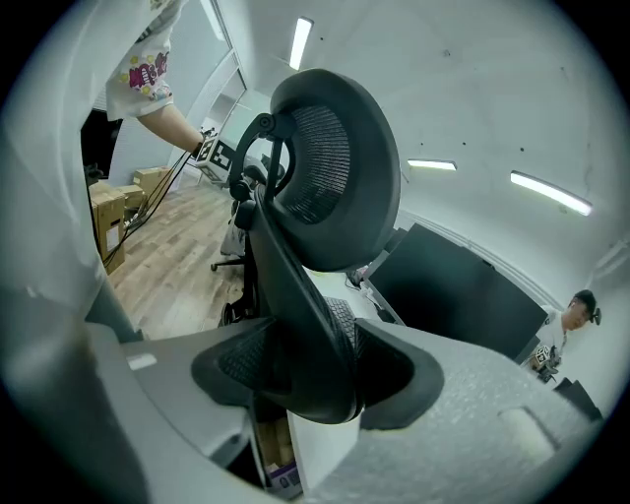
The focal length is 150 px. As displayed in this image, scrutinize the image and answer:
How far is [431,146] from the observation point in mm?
2138

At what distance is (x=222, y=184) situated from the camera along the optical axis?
0.956ft

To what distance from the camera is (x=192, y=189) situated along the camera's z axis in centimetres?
225.0

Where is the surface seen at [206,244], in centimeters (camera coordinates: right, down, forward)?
(-118.2, -1.8, 140.7)

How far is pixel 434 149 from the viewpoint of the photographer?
2.141 meters

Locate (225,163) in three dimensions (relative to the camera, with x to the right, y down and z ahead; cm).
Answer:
(-19.0, -17.5, 26.5)

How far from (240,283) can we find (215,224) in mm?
1086

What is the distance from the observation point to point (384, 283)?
536 mm

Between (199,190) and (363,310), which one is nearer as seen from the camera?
(363,310)

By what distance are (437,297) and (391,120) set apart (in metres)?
3.515

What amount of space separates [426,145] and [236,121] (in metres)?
3.822

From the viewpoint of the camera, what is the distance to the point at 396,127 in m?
2.387

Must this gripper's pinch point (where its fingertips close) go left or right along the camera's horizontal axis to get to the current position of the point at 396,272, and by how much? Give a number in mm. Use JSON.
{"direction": "right", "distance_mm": 311}

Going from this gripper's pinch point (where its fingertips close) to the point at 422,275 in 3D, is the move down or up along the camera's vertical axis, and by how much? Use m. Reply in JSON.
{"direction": "down", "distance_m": 0.046}

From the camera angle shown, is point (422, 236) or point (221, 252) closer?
point (422, 236)

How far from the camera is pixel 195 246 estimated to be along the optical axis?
1285mm

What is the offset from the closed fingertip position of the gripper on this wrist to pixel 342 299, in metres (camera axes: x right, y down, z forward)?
(0.114, 0.161, 0.466)

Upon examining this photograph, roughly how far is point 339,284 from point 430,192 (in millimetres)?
3907

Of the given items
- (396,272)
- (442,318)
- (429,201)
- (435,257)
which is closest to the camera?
(442,318)

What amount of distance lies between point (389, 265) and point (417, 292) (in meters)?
0.151

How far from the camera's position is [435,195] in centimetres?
288.2

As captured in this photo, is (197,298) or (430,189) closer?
(197,298)

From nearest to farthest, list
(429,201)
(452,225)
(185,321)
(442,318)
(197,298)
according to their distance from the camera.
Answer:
(442,318)
(185,321)
(197,298)
(452,225)
(429,201)

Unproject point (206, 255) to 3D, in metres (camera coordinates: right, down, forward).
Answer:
(-1.087, 0.092, 1.292)

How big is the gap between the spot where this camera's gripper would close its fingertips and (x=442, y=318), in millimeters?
489

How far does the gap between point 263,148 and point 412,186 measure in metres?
3.958

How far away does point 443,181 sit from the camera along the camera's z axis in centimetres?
268.4
